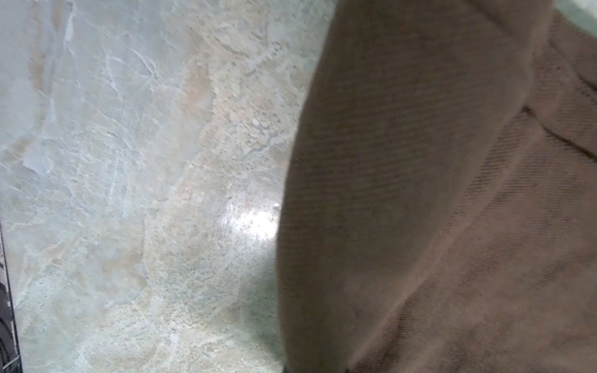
Which has the lower depth value, the surface at (459, 346) or the surface at (107, 226)?
surface at (459, 346)
Let me know the depth of the surface at (234, 13). I need it in meters. Just the number.
0.120
The surface at (464, 278) is how far from the camera? I need it in meters. Just the number.
0.132
Give me the depth of the surface at (569, 235). I need it in meters. Just the number.
0.120
Which lies at a shorter distance from the camera: the surface at (128, 256) or the surface at (584, 169)?
surface at (584, 169)
